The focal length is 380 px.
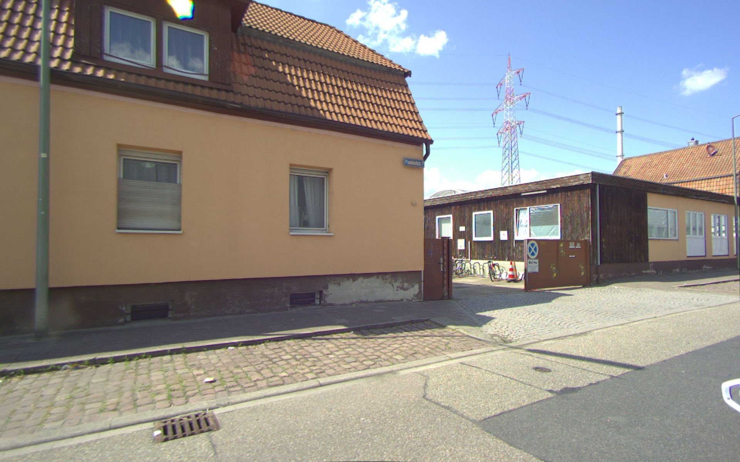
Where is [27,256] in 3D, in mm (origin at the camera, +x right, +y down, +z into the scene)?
(-5393, 346, 5937)

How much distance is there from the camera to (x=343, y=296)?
881 centimetres

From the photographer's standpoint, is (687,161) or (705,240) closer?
(705,240)

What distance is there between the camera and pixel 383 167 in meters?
9.38

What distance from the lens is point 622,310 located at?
28.7 ft

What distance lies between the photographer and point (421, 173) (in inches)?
393

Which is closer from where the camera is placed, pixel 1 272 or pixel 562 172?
pixel 1 272

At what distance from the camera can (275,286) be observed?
8007 mm

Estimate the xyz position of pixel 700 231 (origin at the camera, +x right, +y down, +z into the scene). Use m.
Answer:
(17.24, -0.14, 19.96)

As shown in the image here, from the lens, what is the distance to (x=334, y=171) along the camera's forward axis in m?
8.68

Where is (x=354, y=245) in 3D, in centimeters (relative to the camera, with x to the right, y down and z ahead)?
(-42, 26, 893)

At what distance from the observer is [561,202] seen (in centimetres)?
1537

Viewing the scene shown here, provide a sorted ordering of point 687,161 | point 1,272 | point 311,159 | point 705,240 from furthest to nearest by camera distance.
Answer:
1. point 687,161
2. point 705,240
3. point 311,159
4. point 1,272

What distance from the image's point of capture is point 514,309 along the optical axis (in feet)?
28.6

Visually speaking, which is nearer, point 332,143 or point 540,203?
point 332,143

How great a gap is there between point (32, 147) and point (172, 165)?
2.01 meters

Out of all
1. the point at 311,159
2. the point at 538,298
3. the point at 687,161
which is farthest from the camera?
the point at 687,161

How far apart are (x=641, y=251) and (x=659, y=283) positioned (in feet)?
12.2

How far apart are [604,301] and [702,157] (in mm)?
33393

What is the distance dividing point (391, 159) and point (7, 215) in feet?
23.8

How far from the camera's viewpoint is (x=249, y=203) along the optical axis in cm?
772

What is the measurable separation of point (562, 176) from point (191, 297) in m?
14.1

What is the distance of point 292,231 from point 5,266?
4.59m
